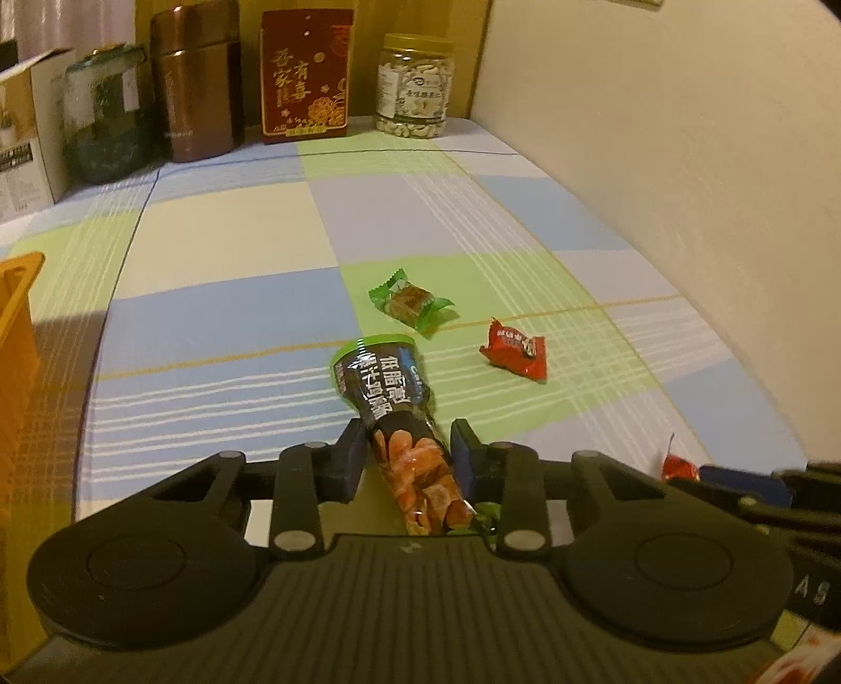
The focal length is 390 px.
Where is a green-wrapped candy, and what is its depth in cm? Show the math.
Pixel: (410, 300)
Endpoints: (381, 284), (440, 321)
Span in pixels = sqrt((440 - 381)^2 + (321 - 284)^2) = 70 px
Actual span ≈ 4.2 cm
Depth = focal length * actual span / span in pixels = 390 * 4.2 / 70 = 23.4 cm
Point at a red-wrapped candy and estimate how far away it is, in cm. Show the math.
Pixel: (515, 350)
Endpoints: (510, 372), (524, 334)
Span in pixels = sqrt((524 - 510)^2 + (372 - 334)^2) = 40 px
Actual span ≈ 2.2 cm
Depth = focal length * actual span / span in pixels = 390 * 2.2 / 40 = 21.5 cm
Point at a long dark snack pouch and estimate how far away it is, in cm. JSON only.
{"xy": [381, 374], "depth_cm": 17.2}
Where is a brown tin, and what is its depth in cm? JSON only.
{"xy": [197, 84], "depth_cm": 32.4}
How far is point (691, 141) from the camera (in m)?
0.25
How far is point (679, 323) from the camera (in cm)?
27.1
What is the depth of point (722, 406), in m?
0.21
